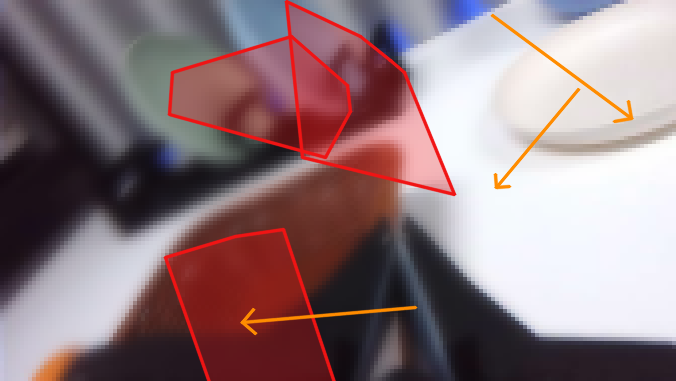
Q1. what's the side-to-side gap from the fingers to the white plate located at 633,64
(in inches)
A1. right by 7.4

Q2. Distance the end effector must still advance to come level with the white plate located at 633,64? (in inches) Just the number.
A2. 12.5

